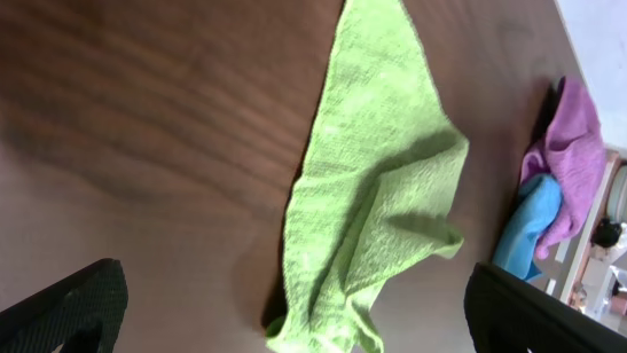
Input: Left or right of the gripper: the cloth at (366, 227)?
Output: right
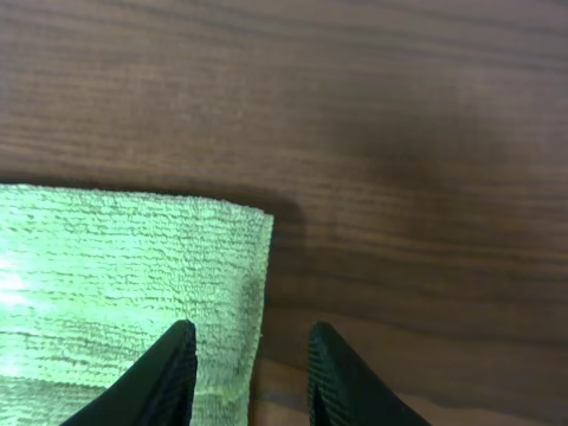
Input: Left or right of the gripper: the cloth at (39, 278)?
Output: left
